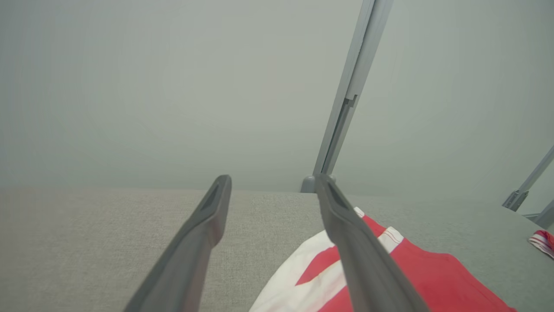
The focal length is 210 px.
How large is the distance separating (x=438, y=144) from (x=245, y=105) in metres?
0.645

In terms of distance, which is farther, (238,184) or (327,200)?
(238,184)

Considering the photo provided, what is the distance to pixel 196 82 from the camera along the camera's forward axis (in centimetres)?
47.3

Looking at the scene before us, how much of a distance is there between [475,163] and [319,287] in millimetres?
909

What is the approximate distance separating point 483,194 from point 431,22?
2.532 ft

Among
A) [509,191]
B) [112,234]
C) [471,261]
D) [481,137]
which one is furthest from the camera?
[509,191]

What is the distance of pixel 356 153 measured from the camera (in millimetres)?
675

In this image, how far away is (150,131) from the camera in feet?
1.643

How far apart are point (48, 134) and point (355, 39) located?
0.741m

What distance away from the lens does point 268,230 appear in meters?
0.267

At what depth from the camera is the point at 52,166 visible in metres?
0.487

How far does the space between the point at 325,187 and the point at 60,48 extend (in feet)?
1.907

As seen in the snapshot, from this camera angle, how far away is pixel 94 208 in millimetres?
256

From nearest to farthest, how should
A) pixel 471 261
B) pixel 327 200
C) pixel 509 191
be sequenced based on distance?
1. pixel 327 200
2. pixel 471 261
3. pixel 509 191

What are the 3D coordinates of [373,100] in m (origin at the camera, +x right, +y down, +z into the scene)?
(0.267, -0.181, 0.593)

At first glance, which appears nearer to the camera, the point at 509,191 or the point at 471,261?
the point at 471,261

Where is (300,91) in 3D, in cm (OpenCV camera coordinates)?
(5.6, -18.5, 53.4)

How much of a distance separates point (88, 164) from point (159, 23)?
0.374 meters

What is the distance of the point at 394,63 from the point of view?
0.549 m

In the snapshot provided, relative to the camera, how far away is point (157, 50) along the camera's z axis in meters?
0.427

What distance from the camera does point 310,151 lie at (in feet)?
2.060

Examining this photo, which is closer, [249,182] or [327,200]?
[327,200]

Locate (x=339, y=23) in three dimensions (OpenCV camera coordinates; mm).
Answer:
(140, -323, 476)
